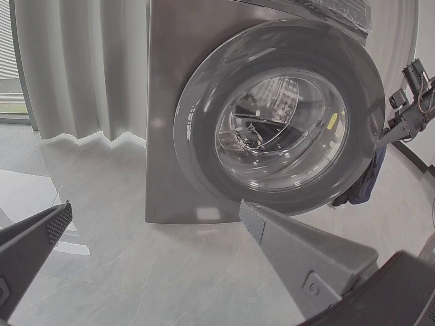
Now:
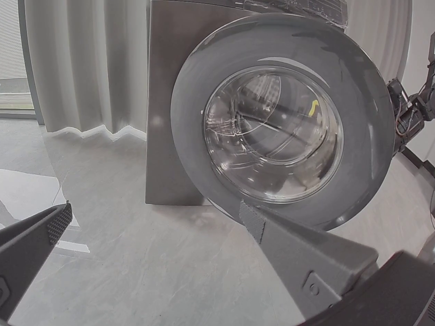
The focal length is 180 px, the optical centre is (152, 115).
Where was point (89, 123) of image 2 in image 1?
[85, 130]
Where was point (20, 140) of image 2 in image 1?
[13, 147]
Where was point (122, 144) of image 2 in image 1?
[120, 153]
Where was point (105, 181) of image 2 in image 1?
[101, 196]
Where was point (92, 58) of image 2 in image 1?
[88, 61]
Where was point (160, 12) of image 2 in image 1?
[161, 8]
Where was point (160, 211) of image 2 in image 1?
[161, 230]
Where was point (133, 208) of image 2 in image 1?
[132, 226]
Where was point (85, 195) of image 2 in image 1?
[80, 211]
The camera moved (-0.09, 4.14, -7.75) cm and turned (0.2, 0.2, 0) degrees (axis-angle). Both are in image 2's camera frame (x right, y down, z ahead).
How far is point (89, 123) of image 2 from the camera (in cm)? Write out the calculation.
In image 1: (85, 130)
Lens distortion: small
With the camera's turn undone = (85, 130) rotated by (-0.2, -0.2, 0) degrees = (84, 131)
Shift in y = 131 - 123 = 8 px, too small to triangulate
Estimated depth ≈ 112.1 cm
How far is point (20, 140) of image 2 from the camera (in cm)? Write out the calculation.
In image 1: (13, 147)
Lens distortion: too large to triangulate
Estimated depth ≈ 103.9 cm
